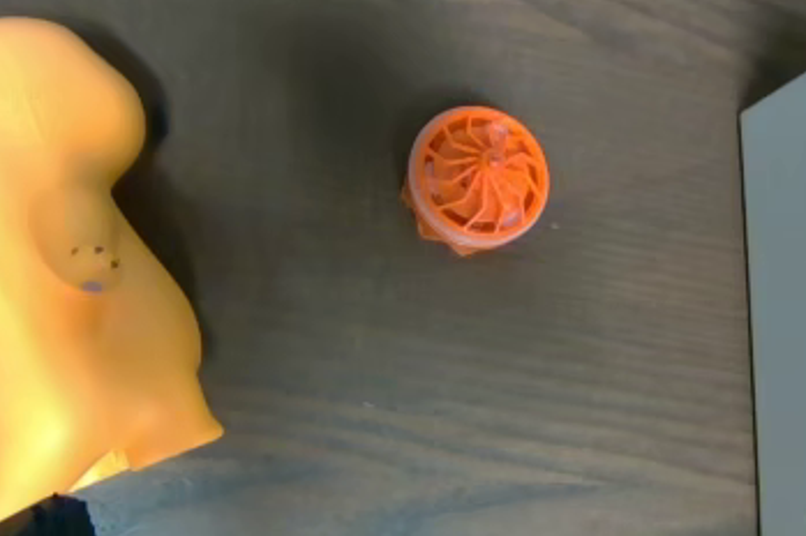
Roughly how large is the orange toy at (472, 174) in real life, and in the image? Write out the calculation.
Physical size ≈ 5.2 cm
Opposite edges: (444, 112), (505, 244)
Size in pixels = sqrt((505 - 444)^2 + (244 - 112)^2) = 145 px
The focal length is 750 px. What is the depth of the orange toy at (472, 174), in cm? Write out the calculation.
Distance = focal length * physical size / size in pixels = 750 * 5.2 / 145 = 26.9 cm
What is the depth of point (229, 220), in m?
0.267
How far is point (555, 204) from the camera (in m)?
0.300
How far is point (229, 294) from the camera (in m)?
0.262
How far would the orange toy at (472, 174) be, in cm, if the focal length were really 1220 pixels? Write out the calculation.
Distance = focal length * physical size / size in pixels = 1220 * 5.2 / 145 = 43.8 cm
